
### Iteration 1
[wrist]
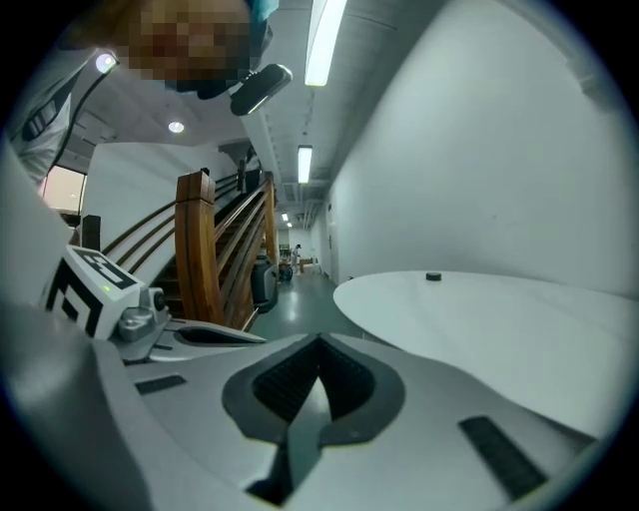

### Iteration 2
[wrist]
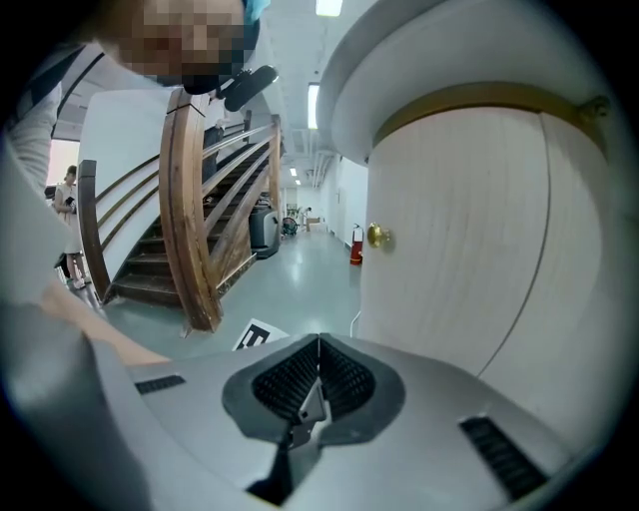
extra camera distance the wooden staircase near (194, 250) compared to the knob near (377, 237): 43 centimeters.
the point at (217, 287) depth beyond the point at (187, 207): 45 centimeters.
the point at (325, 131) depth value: 20 centimeters.
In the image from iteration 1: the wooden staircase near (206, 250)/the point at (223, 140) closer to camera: The wooden staircase near (206, 250).
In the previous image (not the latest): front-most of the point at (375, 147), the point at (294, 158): The point at (375, 147).
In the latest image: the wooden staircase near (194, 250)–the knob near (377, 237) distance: 77 centimeters.
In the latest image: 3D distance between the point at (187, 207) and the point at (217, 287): 65 centimeters.
